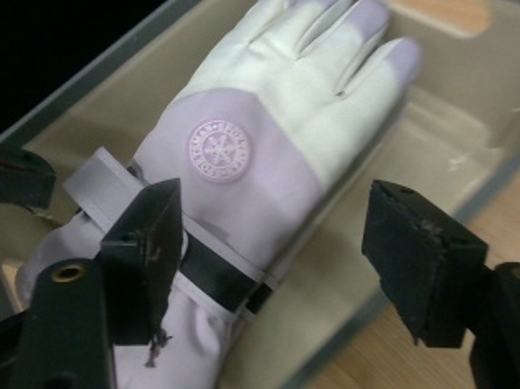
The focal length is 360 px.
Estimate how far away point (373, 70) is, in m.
0.177
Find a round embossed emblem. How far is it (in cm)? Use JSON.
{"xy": [218, 142], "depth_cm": 16.8}
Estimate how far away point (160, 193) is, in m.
0.090
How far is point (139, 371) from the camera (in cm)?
13.7
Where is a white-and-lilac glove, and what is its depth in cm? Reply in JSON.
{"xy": [279, 111], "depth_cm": 17.2}
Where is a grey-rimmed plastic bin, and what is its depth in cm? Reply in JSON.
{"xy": [497, 93], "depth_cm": 19.6}
